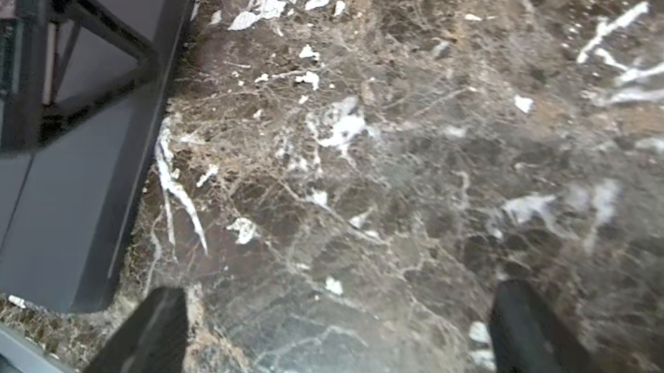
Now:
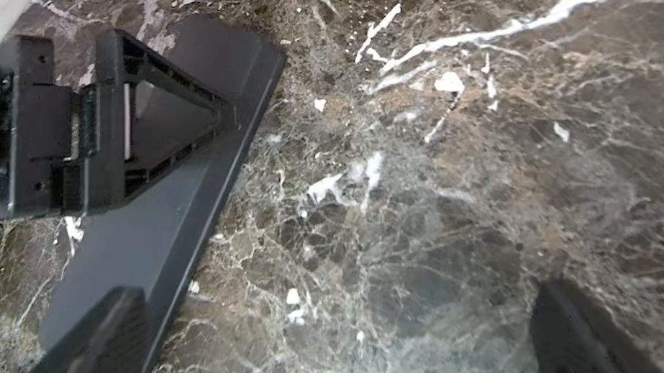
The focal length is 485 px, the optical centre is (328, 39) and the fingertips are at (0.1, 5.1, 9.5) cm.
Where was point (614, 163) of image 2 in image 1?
out of view
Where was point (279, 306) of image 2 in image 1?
[459, 339]
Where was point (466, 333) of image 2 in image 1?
out of view
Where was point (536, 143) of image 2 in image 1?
out of view
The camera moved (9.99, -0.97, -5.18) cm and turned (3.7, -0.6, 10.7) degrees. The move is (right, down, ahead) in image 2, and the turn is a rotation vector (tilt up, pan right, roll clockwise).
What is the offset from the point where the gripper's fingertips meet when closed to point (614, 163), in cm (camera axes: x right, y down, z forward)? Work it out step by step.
In image 1: out of view, so can't triangulate
Estimated depth ~ 19.3 cm
Right of the camera ~ 11.4 cm
Down from the camera ~ 4.6 cm
From the fingertips = (right, down, depth) - fingertips = (11.4, 4.6, 19.3) - (0.1, 5.1, 9.5) = (11.3, -0.5, 9.8) cm
Between the fingers? no
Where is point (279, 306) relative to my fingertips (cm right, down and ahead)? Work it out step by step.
In image 1: (459, 339)
Lens distortion: small
Without the rotation = (459, 339) rotated by (-3.7, 0.6, -10.7) degrees = (529, 353)
Parallax in x = 529 - 279 = 250 px
Pixels from centre = 529 - 328 = 201 px
Depth = (focal length * move right - pixels from centre * move ahead) / parallax = (485 * 9.99 - 201 * (-5.18)) / 250 = (4845.15 - (-1041.18)) / 250 = 5886.33 / 250 = 23.5 cm
Right of the camera ~ -2.4 cm
Down from the camera ~ 12.0 cm
From the fingertips = (right, down, depth) - fingertips = (-2.4, 12.0, 23.5) - (0.1, 5.1, 9.5) = (-2.5, 6.9, 14.0) cm
Between the fingers? no
